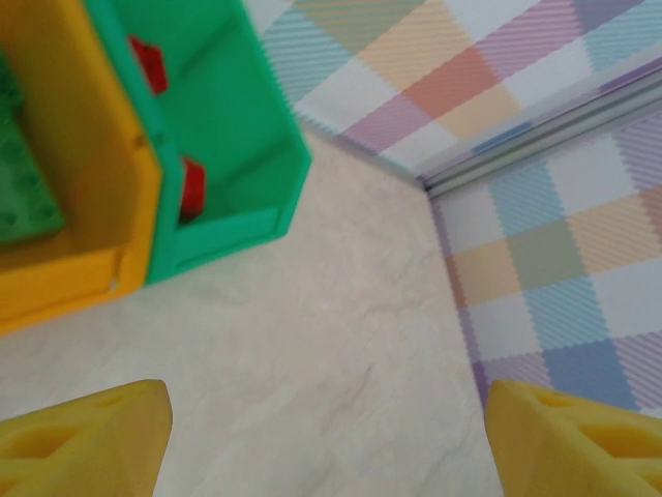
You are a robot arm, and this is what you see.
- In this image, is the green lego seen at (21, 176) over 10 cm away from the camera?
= yes
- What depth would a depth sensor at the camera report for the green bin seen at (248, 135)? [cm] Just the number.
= 28.6
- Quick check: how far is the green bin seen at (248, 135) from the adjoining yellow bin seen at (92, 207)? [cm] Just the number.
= 12.7
